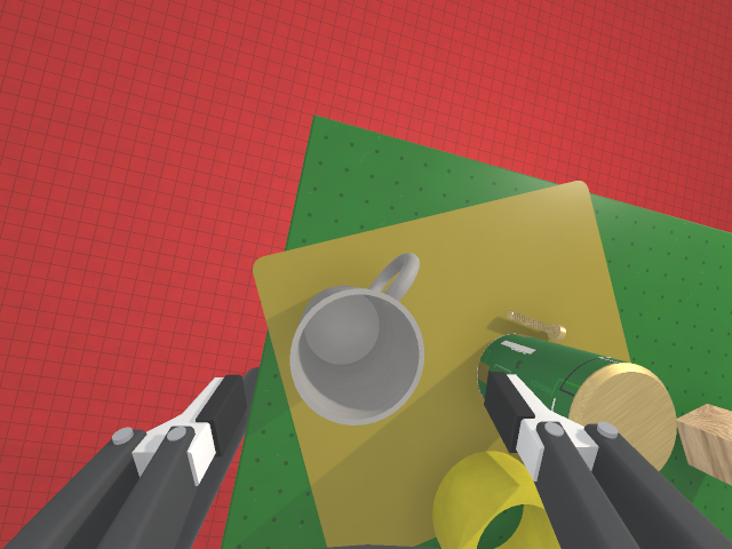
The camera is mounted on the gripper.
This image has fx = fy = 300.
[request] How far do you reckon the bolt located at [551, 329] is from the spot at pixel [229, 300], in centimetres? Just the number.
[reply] 108.5
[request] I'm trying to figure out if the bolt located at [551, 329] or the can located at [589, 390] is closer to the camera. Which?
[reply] can
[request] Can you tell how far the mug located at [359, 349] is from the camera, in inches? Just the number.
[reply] 10.2
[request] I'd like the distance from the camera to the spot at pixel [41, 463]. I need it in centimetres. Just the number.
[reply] 102.1
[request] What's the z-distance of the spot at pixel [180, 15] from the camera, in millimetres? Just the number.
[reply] 1119
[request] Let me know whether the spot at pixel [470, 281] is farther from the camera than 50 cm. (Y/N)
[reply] N
